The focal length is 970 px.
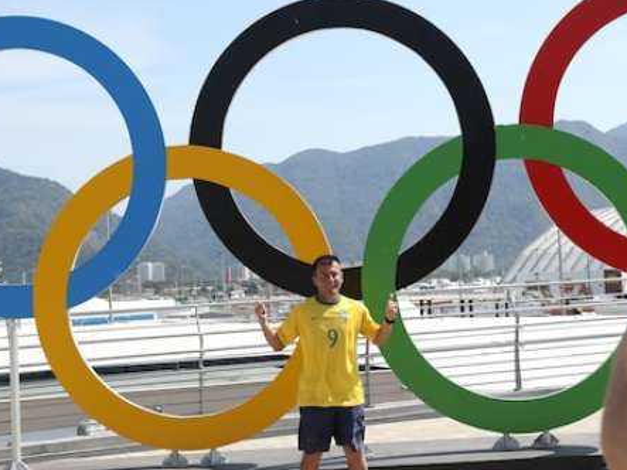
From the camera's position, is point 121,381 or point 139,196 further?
point 121,381

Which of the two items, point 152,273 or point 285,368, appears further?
point 152,273

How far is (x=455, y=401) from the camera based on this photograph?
7536 millimetres

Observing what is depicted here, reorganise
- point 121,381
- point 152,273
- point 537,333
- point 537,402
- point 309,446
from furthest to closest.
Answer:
point 152,273 > point 537,333 > point 121,381 > point 537,402 > point 309,446

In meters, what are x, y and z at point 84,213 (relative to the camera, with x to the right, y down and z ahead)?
(-1.80, -0.17, 7.69)

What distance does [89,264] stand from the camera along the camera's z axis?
7718 millimetres

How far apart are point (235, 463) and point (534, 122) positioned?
360 centimetres

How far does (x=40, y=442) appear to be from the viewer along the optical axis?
911cm

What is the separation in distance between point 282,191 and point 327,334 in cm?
162

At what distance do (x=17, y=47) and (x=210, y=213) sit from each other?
1984 millimetres

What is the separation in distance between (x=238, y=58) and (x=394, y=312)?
2.42 metres

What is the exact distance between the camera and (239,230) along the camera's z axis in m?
7.73

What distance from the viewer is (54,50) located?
7664mm

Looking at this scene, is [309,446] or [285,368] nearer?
[309,446]

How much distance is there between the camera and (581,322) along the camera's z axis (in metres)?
8.98

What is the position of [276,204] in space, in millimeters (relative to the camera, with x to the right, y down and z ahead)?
(-292, -243, 7749)

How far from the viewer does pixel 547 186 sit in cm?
779

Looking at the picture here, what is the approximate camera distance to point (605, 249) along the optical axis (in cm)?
760

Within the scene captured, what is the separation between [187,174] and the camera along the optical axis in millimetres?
7671

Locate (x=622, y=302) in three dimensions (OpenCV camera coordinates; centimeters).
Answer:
(315, 69, 980)

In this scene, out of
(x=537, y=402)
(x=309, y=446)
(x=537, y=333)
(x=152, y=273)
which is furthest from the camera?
(x=152, y=273)

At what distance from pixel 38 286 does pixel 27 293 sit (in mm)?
187

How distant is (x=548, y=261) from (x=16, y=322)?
204 ft
